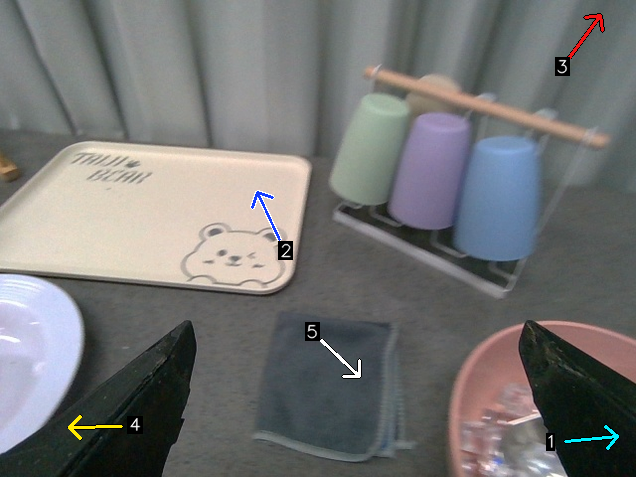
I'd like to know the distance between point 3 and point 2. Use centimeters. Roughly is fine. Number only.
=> 48
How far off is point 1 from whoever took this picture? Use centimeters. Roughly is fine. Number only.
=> 7
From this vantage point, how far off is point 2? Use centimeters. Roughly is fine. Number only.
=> 52
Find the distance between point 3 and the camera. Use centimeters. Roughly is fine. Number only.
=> 49
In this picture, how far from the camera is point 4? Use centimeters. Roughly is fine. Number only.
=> 7
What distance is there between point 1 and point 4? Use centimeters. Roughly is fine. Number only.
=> 10
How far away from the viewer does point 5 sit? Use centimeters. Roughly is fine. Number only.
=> 33
